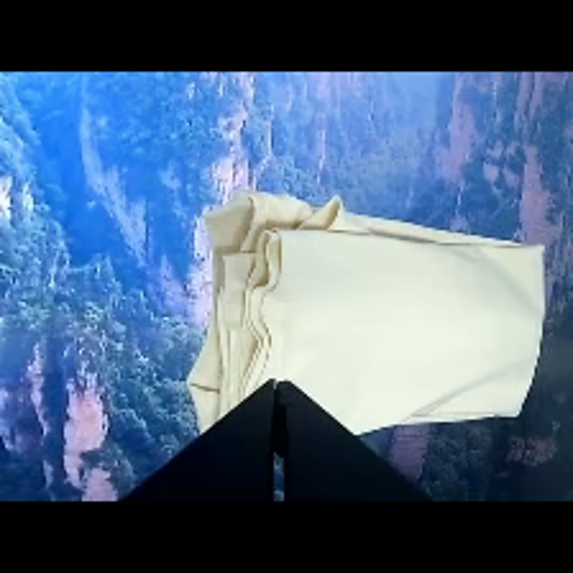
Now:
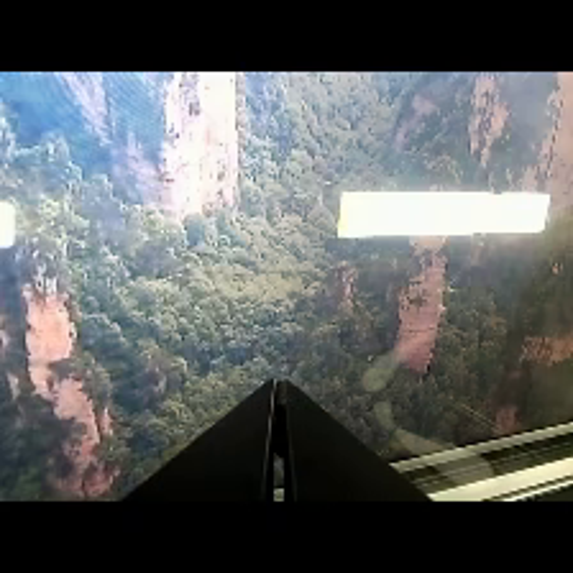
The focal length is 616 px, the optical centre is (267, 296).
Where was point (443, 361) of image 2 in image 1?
[435, 468]
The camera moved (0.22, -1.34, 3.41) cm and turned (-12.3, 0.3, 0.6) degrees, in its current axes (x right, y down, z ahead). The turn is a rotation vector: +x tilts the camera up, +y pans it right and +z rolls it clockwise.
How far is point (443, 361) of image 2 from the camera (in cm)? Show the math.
Same point in image 1: (435, 468)
Lens distortion: small
Without the rotation = (435, 468) rotated by (12.3, -0.3, -0.6) degrees = (427, 330)
Shift in y = 330 - 361 = -31 px
Pixels from centre = 330 - 296 = 34 px
Depth = (focal length × move down - pixels from centre × move ahead) / shift = (616 × (-1.34) - 34 × 3.41) / (-31) = (-825.44 - 115.94) / (-31) = -941.38 / (-31) = 30.4 cm
